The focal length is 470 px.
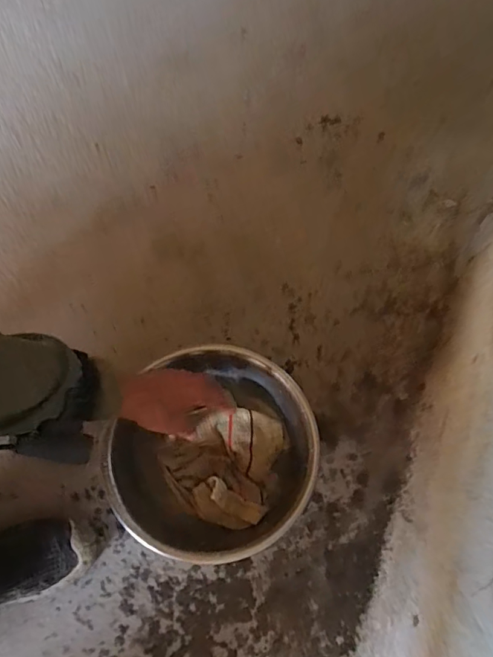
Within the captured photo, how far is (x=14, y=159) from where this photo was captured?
3.128 ft

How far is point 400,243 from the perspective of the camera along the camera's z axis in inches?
35.05

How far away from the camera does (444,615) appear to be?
1.419ft

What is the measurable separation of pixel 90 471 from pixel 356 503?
41.7cm

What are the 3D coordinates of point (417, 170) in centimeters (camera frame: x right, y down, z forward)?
(33.2, -30.1, 94.1)

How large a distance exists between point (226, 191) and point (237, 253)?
5.45 inches

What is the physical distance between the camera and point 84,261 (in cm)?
88.4

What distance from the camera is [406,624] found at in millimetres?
511

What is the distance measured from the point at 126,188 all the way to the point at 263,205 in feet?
0.862

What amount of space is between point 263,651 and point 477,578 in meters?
0.345

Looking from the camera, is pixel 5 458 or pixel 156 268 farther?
pixel 156 268

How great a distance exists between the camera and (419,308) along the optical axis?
82.4cm

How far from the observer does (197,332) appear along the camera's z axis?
79.5 cm

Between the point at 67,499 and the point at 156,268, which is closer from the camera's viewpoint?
the point at 67,499

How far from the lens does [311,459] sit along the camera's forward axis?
1.979 ft

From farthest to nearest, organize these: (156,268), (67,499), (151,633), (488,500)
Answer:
(156,268) > (67,499) > (151,633) > (488,500)

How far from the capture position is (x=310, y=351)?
2.595 feet

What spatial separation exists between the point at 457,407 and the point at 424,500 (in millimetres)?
133

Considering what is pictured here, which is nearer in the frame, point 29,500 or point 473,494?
point 473,494

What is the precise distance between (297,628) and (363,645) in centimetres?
8.9

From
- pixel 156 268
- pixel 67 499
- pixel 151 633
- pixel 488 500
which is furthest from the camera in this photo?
pixel 156 268

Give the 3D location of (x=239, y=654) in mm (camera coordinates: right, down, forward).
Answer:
(-9, 440, 600)

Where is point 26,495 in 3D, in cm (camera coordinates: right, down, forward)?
(-33.7, 25.9, 72.1)
